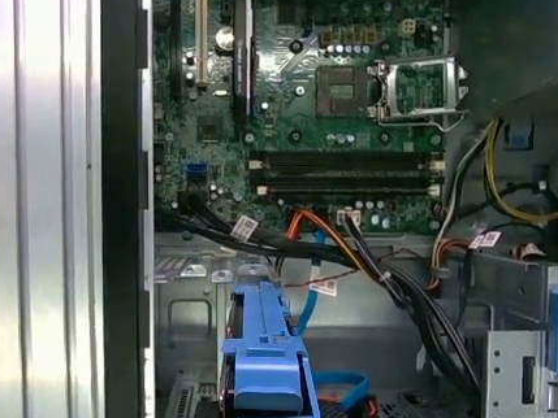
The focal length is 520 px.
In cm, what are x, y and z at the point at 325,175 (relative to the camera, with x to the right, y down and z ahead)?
(3.8, -2.7, 43.2)

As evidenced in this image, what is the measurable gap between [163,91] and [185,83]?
0.019 meters

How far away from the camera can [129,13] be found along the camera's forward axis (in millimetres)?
268

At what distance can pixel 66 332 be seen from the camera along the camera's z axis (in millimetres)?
437

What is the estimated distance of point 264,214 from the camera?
0.431m

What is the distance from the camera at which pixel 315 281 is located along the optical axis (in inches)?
15.24

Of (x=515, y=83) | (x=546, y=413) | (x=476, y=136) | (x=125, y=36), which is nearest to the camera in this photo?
(x=125, y=36)

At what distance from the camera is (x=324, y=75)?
0.437m

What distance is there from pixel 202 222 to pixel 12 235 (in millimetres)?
184

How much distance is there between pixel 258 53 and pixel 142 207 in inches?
8.28

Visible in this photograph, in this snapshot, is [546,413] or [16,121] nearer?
[546,413]

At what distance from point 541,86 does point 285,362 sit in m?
0.274

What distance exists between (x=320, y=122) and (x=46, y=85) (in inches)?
9.37

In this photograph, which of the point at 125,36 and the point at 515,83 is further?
the point at 515,83

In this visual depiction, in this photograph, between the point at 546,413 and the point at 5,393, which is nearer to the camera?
the point at 546,413

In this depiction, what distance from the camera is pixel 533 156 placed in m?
0.468

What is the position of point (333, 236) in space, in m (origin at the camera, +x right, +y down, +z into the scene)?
(0.040, 0.021, 0.392)

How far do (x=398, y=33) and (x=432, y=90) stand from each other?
2.17 inches

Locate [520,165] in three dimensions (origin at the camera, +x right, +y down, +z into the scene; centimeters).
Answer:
(20.9, -3.7, 46.7)

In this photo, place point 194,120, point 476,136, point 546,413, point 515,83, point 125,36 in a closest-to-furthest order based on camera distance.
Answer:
point 125,36 → point 546,413 → point 515,83 → point 194,120 → point 476,136

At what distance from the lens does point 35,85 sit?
1.417ft

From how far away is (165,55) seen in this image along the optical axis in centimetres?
42.1

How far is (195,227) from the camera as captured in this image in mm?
378
